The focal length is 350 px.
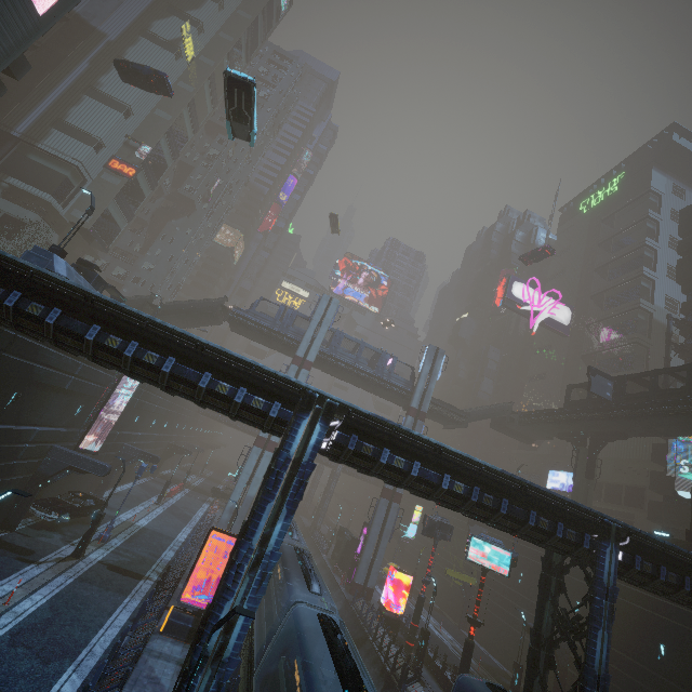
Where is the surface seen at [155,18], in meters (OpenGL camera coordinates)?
(-25.61, 43.90, -46.44)

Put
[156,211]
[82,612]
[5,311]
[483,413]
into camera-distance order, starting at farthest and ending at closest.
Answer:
[156,211] → [483,413] → [82,612] → [5,311]

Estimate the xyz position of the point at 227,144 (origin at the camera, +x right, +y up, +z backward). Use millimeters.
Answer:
(-21825, 37173, -63781)

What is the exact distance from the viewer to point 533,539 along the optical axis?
14531 mm

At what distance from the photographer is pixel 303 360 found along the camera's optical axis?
37.1 meters

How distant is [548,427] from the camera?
4059 cm

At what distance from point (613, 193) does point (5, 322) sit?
89.8m

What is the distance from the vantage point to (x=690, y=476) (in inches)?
1287

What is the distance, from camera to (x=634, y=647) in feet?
75.0

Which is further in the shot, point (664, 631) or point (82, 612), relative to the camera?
point (664, 631)

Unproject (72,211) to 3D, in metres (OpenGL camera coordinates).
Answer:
(-31.88, 15.72, -40.41)

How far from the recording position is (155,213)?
202 feet

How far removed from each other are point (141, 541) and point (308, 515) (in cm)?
4999

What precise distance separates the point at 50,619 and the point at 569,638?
2162 cm

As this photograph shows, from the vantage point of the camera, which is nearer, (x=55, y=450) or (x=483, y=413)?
(x=55, y=450)

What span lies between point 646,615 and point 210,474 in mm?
69569

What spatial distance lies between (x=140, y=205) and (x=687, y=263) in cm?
7149

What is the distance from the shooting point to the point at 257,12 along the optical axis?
55.1 metres

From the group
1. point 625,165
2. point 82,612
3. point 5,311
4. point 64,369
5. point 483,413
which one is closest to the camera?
point 5,311

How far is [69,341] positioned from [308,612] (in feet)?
43.1

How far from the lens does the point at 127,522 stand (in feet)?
92.6

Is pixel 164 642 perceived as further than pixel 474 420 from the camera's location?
No

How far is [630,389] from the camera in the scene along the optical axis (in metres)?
47.8
